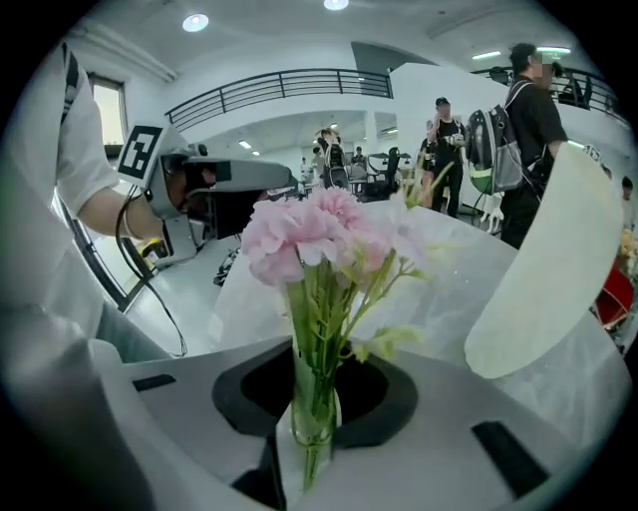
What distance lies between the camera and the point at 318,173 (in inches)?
116.85

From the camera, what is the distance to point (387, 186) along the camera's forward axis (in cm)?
277.3

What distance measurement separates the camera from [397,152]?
225.7 cm

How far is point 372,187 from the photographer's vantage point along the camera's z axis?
334.5cm

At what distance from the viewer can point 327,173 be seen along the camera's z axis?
8.591ft

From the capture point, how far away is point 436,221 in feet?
1.295

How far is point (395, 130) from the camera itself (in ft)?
16.875

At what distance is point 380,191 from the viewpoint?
3071 millimetres

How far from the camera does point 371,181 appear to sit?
3.264m
